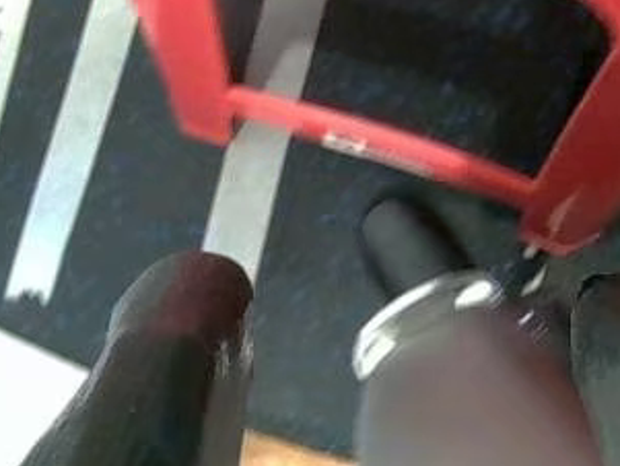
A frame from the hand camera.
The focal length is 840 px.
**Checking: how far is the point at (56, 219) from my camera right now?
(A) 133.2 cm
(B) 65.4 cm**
B

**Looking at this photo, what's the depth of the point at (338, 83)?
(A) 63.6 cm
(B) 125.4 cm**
A

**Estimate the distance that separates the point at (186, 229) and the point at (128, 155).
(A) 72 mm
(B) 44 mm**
A

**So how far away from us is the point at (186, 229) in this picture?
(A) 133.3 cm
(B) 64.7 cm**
B

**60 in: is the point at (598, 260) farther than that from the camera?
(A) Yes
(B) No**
B

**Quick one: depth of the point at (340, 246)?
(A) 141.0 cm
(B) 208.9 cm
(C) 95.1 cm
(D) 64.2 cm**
D

